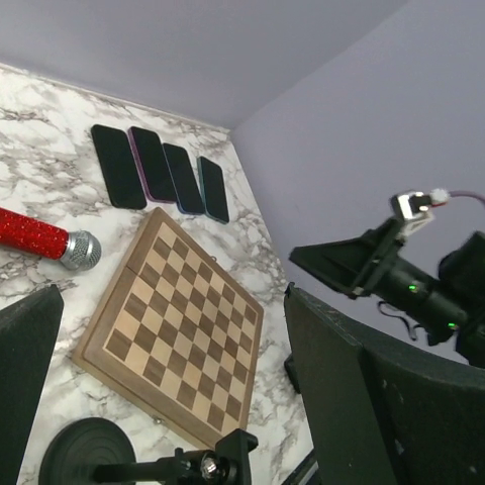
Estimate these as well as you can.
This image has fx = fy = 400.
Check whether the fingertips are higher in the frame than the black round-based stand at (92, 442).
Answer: Yes.
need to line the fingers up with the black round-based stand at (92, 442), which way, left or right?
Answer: Should be left.
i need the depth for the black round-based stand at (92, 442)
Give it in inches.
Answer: About 16.5in from the camera.
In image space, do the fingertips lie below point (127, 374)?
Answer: No.
